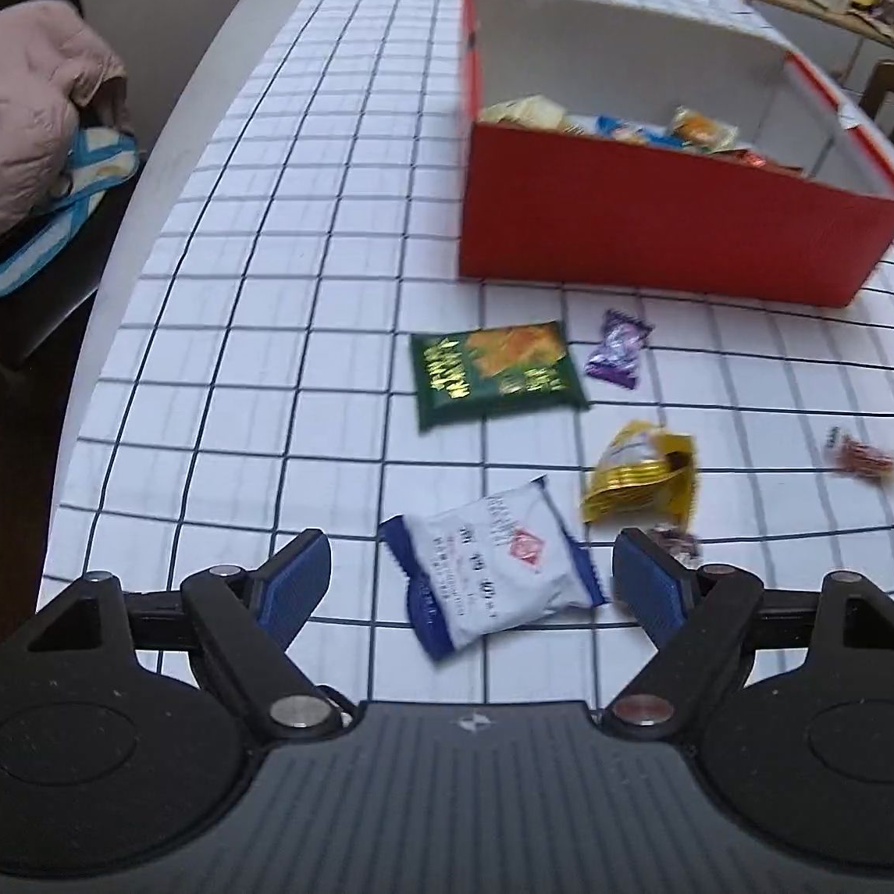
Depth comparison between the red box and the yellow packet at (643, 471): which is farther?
red box

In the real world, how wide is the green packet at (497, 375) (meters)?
0.047

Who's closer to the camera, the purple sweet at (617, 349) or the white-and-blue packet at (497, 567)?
white-and-blue packet

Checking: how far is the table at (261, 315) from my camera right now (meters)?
0.311

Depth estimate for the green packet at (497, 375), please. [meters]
0.288

